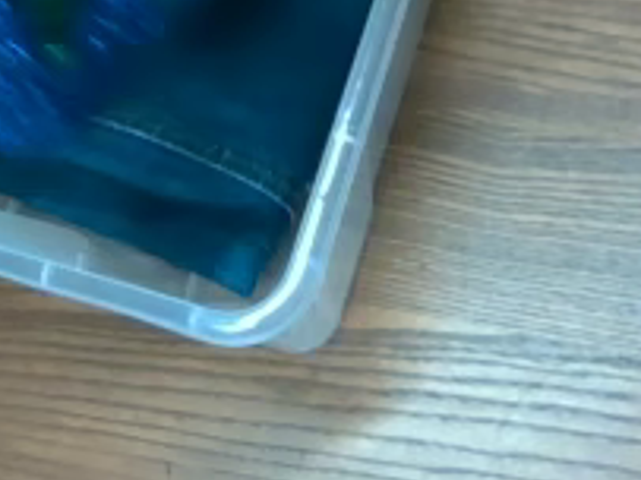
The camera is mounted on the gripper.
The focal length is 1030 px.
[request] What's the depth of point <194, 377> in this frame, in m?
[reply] 0.458 m
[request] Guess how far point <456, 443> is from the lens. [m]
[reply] 0.429 m
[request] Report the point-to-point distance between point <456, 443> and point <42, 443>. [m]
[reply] 0.187 m
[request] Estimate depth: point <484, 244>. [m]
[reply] 0.451 m
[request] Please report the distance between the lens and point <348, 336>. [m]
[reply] 0.451 m
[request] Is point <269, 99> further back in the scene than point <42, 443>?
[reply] No
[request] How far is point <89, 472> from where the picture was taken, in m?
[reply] 0.454 m
